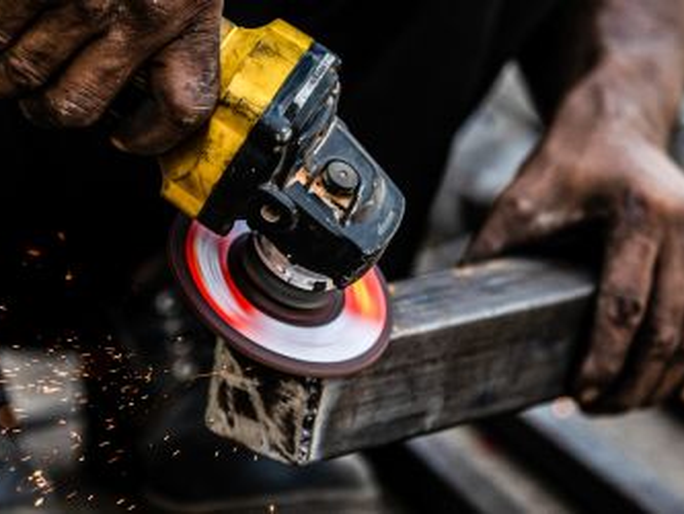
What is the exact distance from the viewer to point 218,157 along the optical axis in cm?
126

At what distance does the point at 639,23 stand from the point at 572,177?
39 centimetres

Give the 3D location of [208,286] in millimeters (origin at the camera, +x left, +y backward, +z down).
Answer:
(122, -1343, 27)

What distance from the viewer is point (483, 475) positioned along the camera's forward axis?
84.7 inches

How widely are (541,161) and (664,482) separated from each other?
580 millimetres

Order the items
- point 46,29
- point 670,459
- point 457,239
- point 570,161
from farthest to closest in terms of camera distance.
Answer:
point 457,239
point 670,459
point 570,161
point 46,29

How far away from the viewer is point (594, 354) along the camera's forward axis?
173 centimetres

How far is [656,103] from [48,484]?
980mm

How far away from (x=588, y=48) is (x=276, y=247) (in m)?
0.88

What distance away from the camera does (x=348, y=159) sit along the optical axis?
1.31 m

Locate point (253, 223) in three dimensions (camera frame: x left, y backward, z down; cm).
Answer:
(8, -131, -3)

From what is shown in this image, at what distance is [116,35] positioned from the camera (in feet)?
3.94

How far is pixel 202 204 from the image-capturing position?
129cm

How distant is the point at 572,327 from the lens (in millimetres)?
1727

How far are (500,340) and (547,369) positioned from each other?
12 centimetres

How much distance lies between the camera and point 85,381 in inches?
83.1

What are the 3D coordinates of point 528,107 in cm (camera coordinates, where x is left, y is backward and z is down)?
(-47, -376, -37)

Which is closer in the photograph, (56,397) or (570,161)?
(570,161)

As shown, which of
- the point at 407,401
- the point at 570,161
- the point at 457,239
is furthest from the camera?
the point at 457,239

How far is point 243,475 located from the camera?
6.89ft

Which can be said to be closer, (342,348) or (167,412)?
(342,348)

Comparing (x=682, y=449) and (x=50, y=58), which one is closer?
(x=50, y=58)

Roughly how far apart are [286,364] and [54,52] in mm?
354
